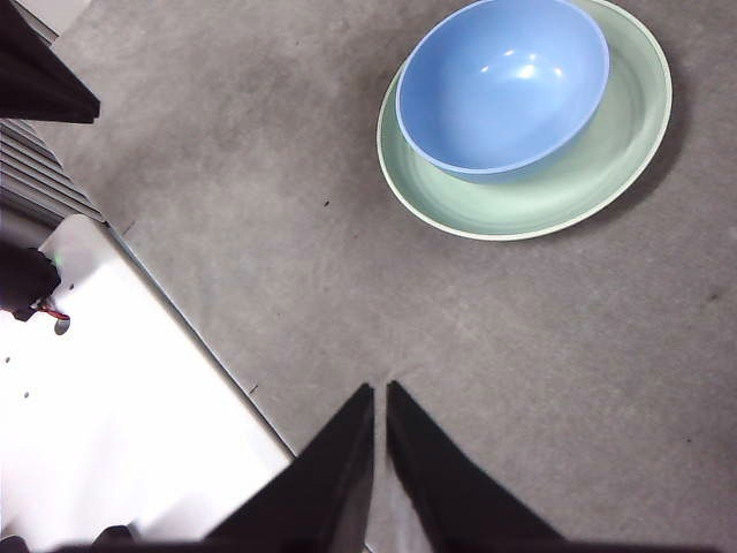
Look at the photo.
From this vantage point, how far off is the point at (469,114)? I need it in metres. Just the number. 0.395
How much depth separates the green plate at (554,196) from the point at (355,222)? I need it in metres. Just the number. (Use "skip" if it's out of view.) 0.061
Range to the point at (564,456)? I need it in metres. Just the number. 0.307
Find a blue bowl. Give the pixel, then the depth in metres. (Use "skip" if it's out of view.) (502,82), 0.392 metres
